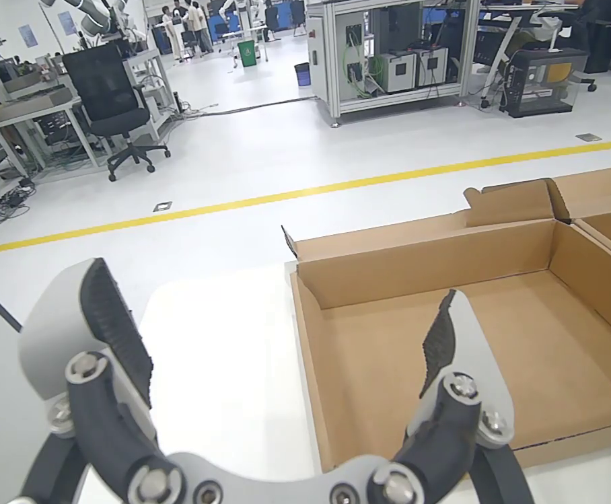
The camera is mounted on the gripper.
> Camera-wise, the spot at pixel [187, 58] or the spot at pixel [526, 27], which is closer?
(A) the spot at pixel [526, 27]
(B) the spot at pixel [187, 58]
(A) the spot at pixel [526, 27]
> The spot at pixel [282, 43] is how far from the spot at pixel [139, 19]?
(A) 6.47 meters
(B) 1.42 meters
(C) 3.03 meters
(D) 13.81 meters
(C) 3.03 meters
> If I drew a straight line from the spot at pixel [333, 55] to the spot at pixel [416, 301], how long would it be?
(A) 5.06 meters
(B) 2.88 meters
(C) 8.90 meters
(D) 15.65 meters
(B) 2.88 meters
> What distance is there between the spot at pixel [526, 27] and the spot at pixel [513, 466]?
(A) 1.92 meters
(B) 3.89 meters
(B) 3.89 meters
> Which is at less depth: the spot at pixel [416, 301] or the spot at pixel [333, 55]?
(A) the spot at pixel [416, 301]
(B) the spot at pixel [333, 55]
(A) the spot at pixel [416, 301]
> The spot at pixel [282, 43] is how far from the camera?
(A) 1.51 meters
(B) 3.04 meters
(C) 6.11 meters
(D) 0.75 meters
(C) 6.11 meters
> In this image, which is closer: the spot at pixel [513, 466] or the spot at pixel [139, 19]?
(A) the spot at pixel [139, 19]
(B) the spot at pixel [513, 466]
(B) the spot at pixel [513, 466]
